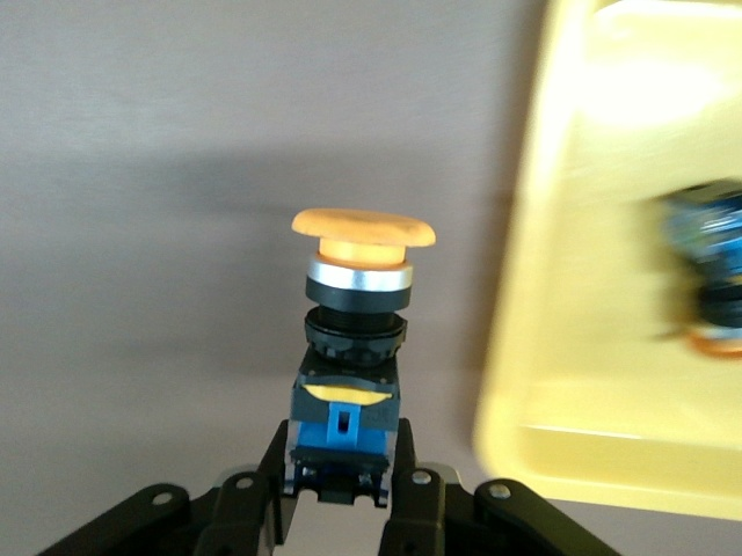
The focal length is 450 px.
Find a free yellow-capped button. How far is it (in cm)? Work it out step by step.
Location: (356, 238)
Edges: (294, 229), (421, 246)
Apparent span = √((421 − 294)² + (246 − 229)²) = 128 px
Actual span ≈ 3.3 cm
Depth = focal length × actual span / apparent span = 450 × 3.3 / 128 = 11.6 cm
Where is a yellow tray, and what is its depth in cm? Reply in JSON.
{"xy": [604, 411], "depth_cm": 25.2}
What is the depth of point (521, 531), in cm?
9.5
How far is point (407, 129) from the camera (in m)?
0.214
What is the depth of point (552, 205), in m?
0.218
